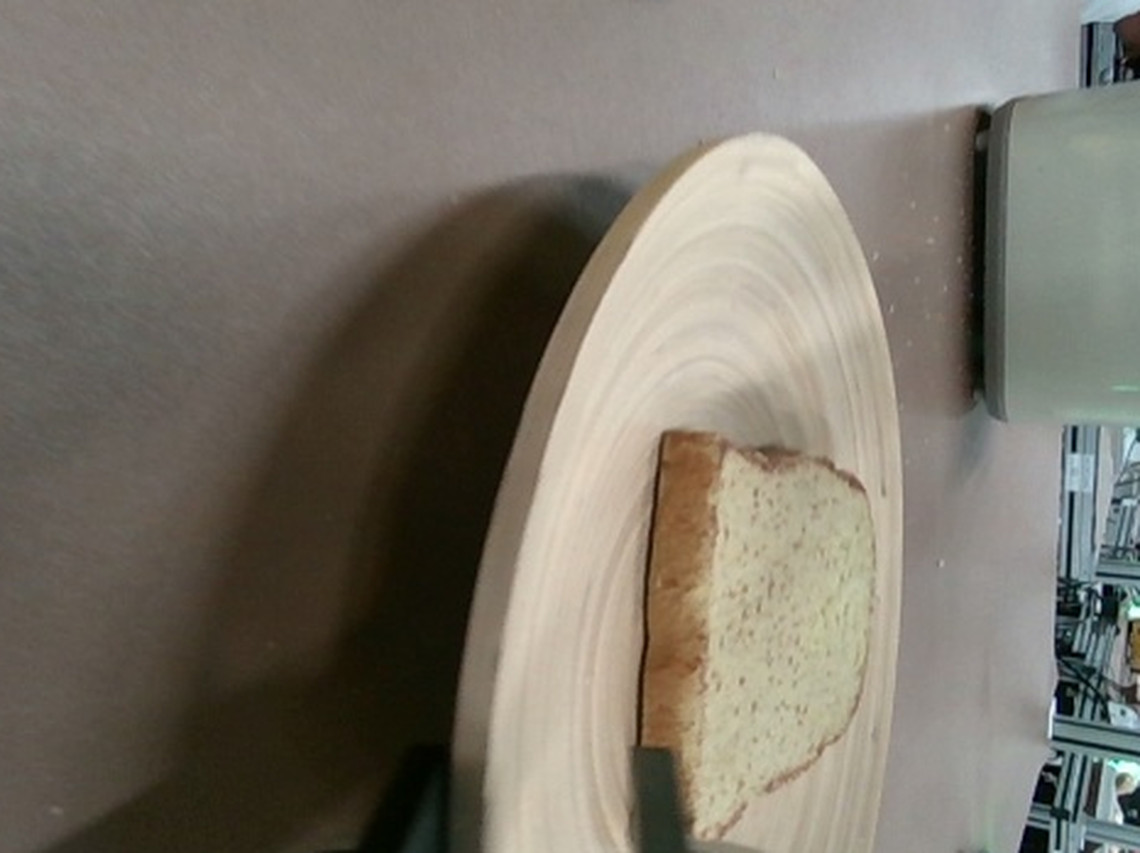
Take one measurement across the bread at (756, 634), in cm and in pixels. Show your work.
Real span ≈ 11.7 cm
Edges: (744, 817), (770, 449)
Span in the image = √((770 − 744)² + (817 − 449)²) = 369 px
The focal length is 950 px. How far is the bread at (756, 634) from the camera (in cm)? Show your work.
Depth = focal length × real span ÷ span in the image = 950 × 11.7 ÷ 369 = 30.1 cm
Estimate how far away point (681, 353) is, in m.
0.252
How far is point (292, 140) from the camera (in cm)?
17.4
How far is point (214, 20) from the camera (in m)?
0.159
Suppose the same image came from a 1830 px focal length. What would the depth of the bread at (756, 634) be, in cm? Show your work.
Depth = focal length × real span ÷ span in the image = 1830 × 11.7 ÷ 369 = 58.0 cm
